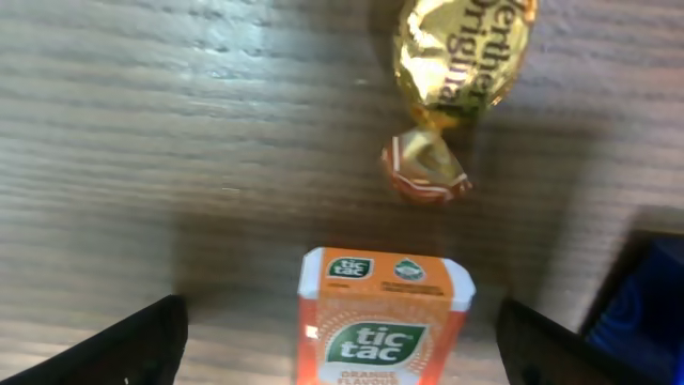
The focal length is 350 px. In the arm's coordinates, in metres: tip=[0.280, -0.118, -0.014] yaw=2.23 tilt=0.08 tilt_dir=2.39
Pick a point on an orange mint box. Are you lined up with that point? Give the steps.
Orange mint box: pixel (385, 311)
Going straight down, the gripper lands at: (335, 321)
Offset right in the picture ≈ 0.011 m
Offset up in the picture ≈ 0.017 m
Picture right, in the arm's axes = (cos(yaw), sin(yaw)) = (cos(2.23), sin(2.23)) = (-0.612, 0.790)
Picture up, in the arm's axes = (-sin(yaw), cos(yaw)) = (-0.790, -0.612)
Move = offset right × picture right + offset up × picture up = 0.011 × (-0.612, 0.790) + 0.017 × (-0.790, -0.612) = (-0.020, -0.002) m
New position = tip + move = (0.280, -0.118) + (-0.020, -0.002) = (0.260, -0.120) m
Distance to move = √((-0.020)² + (-0.002)²) = 0.02010 m
Lined up (within 0.02 m)? 0.02010 ≥ 0.02, so no
